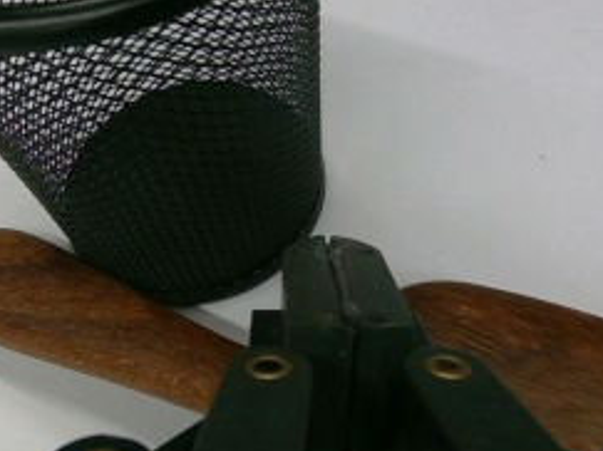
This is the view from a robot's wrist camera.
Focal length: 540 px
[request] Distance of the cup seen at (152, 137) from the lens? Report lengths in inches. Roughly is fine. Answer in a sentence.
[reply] The distance from the camera to the cup seen at (152, 137) is 4 in.
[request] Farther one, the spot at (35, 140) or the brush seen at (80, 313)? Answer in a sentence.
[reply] Measured from the camera, the farther of the spot at (35, 140) and the brush seen at (80, 313) is the brush seen at (80, 313).
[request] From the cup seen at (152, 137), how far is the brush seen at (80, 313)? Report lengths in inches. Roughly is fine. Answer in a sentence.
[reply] In the real scene, the cup seen at (152, 137) and the brush seen at (80, 313) are separated by 2 in, point to point.
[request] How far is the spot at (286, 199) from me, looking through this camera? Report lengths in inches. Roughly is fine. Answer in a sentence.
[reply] In this image, the depth of the spot at (286, 199) is roughly 5 in.
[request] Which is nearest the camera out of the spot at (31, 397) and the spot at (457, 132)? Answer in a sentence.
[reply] Comparing the spot at (31, 397) and the spot at (457, 132), the smaller distance from the camera belongs to the spot at (31, 397).
